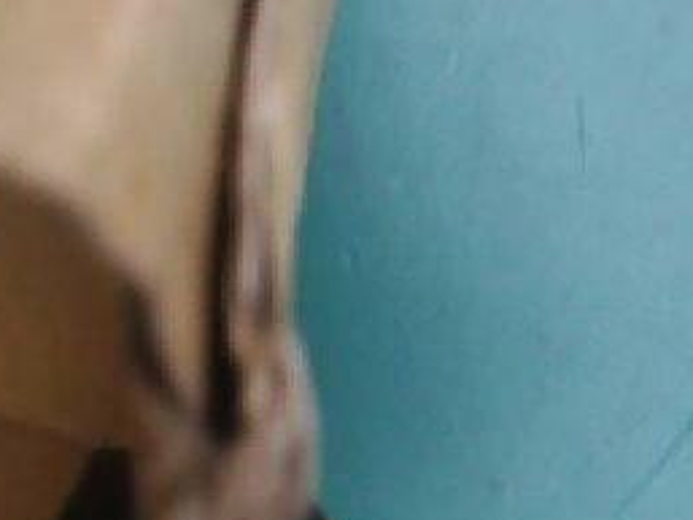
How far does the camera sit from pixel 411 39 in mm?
241

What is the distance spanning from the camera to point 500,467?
0.808ft

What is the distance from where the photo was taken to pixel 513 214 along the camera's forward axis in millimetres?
243

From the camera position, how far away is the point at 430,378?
245 mm

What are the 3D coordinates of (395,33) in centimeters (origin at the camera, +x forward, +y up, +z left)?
(24.0, 4.1, -0.9)

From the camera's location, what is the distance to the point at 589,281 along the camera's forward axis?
244mm

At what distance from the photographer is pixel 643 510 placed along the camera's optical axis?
0.25 metres

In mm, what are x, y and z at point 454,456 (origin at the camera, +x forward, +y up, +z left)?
(246, -35, -19)

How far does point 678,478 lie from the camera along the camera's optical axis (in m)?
0.25

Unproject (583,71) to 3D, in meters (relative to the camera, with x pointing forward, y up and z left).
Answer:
(0.242, 0.034, -0.041)

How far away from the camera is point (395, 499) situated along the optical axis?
0.25 metres

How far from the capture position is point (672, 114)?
243 mm
